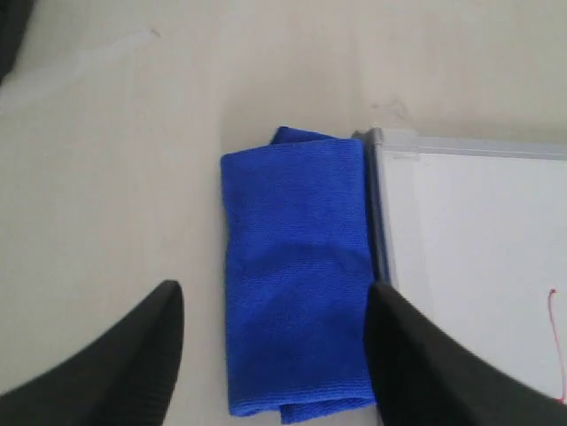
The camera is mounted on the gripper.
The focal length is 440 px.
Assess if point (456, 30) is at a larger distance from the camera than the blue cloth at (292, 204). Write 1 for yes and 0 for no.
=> 1
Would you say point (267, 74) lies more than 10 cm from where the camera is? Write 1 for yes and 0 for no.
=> 1
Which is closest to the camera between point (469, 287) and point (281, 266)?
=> Weighing point (469, 287) against point (281, 266) for camera distance, the nearer is point (281, 266).
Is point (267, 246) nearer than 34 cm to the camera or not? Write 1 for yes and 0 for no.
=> 1
